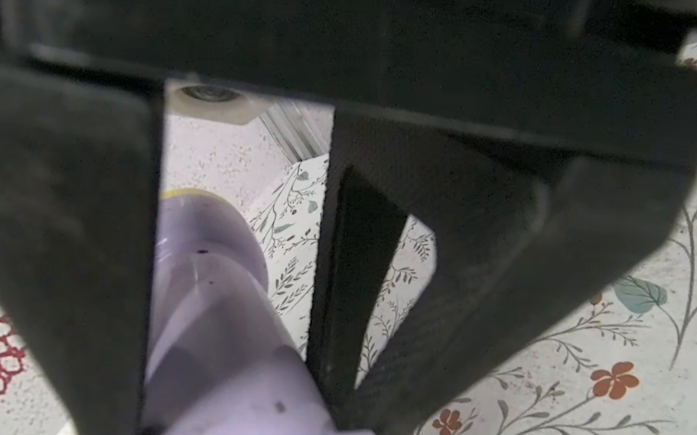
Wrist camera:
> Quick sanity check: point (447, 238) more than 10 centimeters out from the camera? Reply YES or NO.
NO
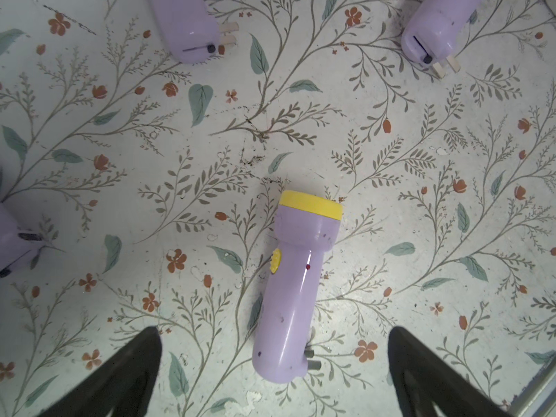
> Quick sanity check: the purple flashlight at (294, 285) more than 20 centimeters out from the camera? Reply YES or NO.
NO
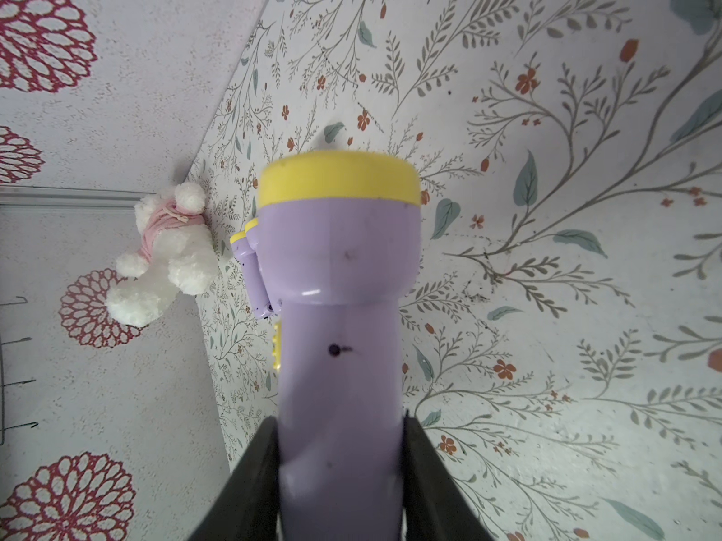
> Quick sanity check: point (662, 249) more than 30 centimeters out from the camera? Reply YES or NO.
NO
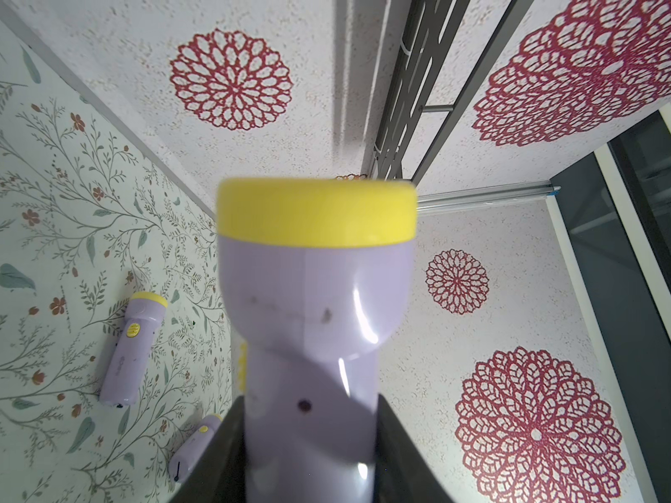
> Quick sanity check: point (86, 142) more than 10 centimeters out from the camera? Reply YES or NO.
YES
